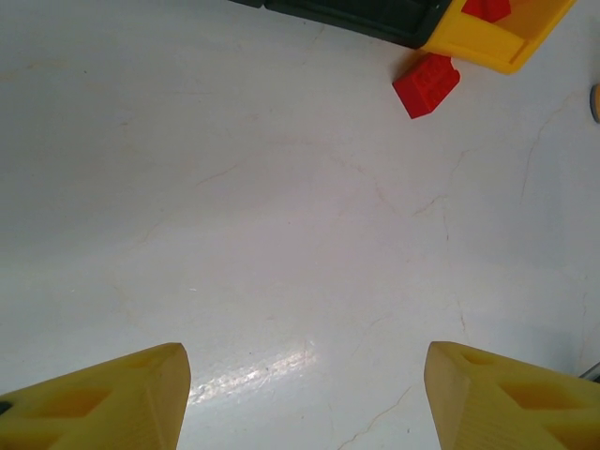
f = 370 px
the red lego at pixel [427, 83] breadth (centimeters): 3.3
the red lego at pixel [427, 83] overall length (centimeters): 4.8
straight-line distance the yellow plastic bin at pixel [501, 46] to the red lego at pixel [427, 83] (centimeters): 7.4
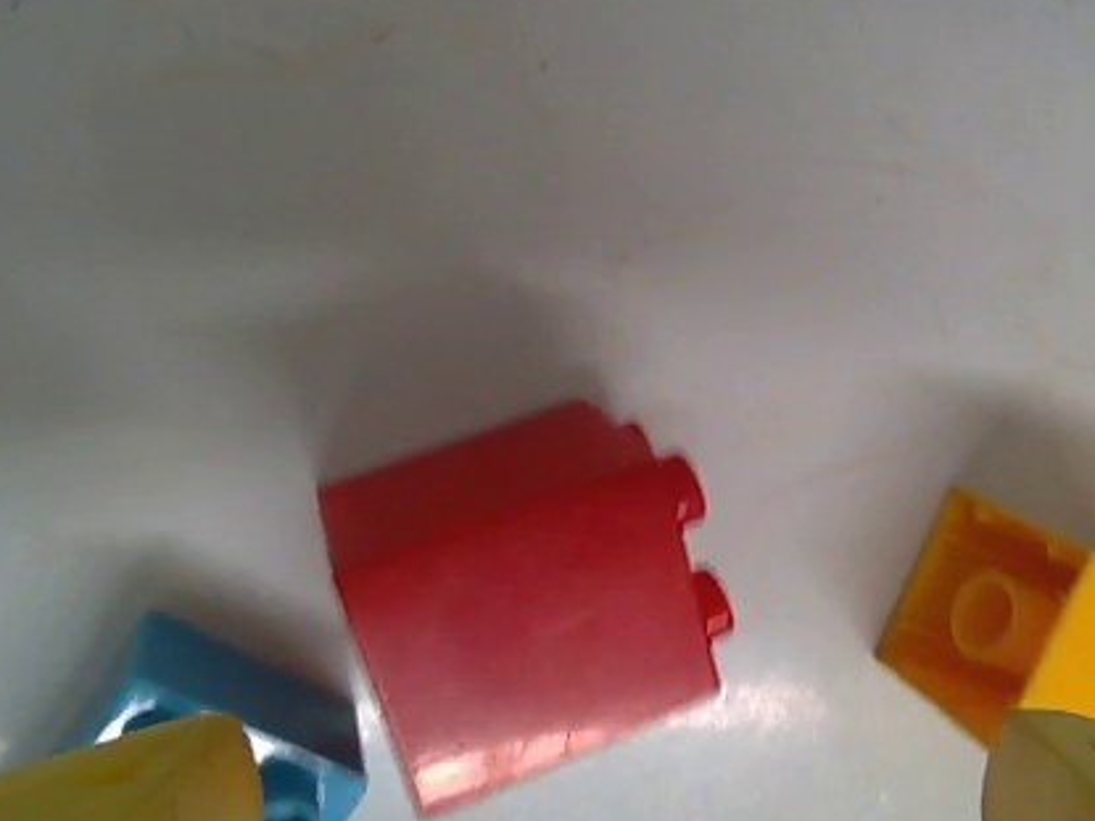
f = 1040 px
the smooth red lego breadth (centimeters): 3.7
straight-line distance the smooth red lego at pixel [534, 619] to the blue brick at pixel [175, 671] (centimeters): 4.4
